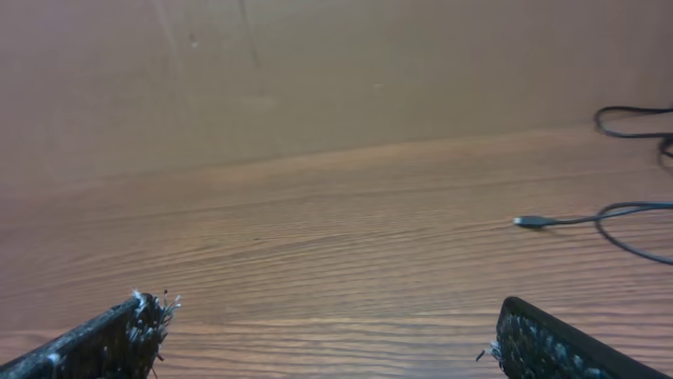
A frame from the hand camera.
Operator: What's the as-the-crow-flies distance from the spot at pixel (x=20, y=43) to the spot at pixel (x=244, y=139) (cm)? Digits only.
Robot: 41.4
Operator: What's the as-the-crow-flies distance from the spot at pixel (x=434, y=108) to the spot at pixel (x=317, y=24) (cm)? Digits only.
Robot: 23.8
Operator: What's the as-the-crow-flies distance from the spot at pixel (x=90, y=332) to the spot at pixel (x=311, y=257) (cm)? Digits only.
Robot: 32.3
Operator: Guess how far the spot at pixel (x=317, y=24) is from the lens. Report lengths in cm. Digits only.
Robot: 53.6
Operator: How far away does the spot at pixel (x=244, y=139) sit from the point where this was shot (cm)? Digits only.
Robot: 64.1
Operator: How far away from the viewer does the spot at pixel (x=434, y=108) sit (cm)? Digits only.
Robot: 58.3
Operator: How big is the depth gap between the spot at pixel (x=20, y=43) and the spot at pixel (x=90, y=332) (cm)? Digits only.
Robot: 52.2
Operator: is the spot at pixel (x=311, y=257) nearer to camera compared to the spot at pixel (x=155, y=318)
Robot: no
